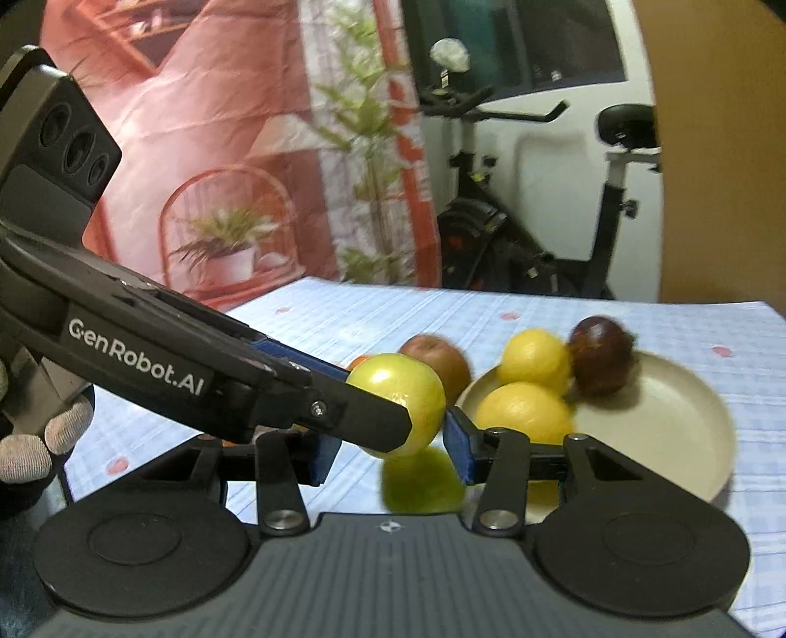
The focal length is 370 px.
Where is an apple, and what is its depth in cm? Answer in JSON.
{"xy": [435, 351], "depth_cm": 26.3}
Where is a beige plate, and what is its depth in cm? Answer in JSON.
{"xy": [667, 419], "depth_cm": 20.0}
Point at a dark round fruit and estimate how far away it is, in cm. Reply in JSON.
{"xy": [602, 346], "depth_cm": 22.6}
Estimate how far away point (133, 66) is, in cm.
63.0
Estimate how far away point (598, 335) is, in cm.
23.2
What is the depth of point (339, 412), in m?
0.09
